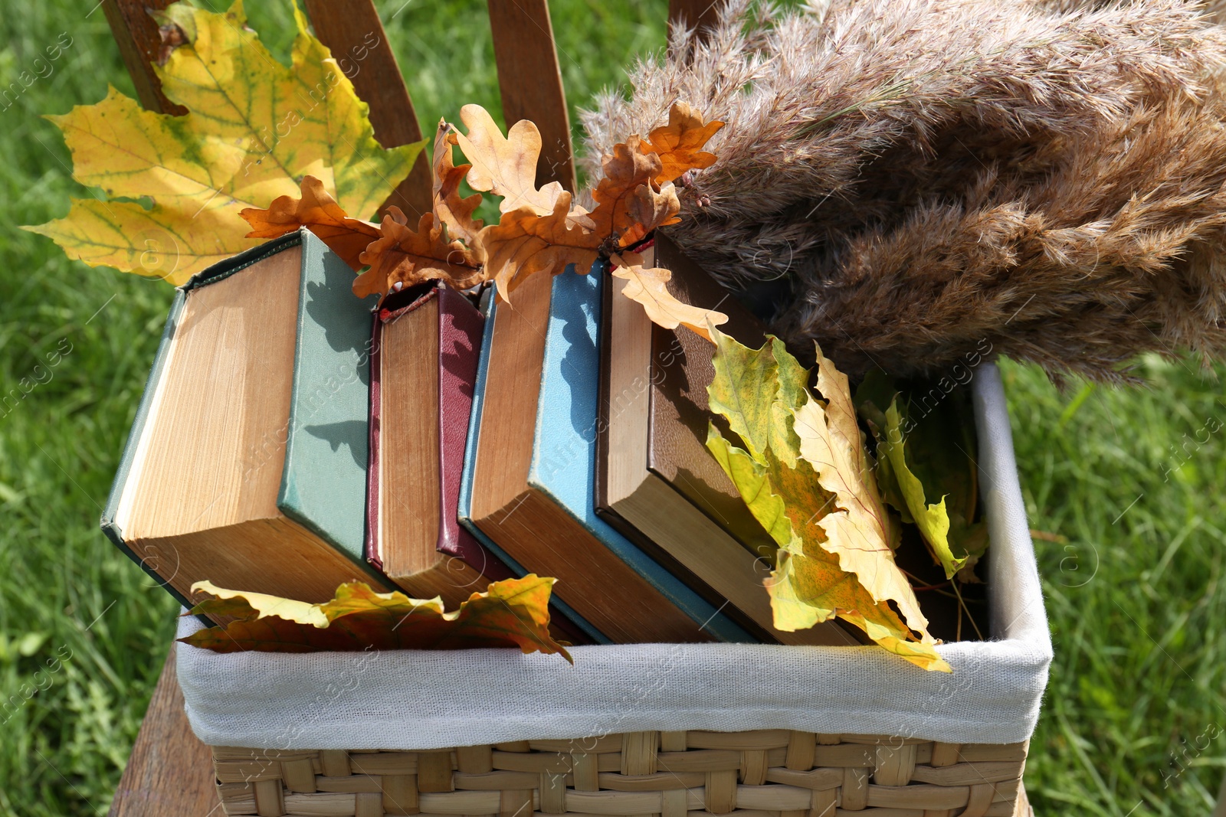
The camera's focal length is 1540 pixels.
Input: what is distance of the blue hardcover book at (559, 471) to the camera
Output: 18 in
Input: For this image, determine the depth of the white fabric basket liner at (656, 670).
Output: 19 in
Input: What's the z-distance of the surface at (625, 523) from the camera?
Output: 19 in
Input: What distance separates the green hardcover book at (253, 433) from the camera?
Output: 19 in
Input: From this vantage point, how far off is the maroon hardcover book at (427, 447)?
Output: 20 in
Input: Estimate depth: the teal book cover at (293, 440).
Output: 18 in
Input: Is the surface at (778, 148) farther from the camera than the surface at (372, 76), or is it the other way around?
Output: The surface at (372, 76)
